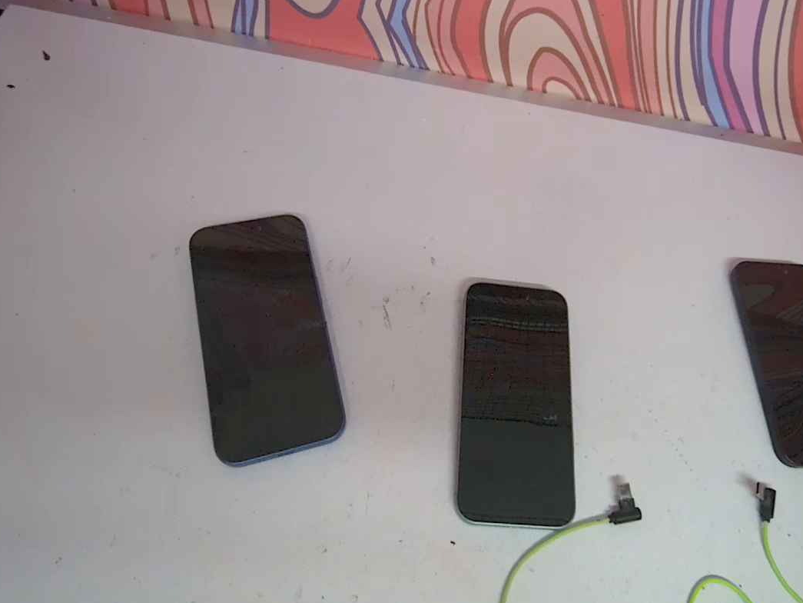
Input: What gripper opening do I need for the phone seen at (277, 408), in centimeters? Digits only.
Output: 7.2
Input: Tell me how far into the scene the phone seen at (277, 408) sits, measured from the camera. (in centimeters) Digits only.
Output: 29.5
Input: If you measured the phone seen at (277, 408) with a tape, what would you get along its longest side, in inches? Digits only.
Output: 5.8
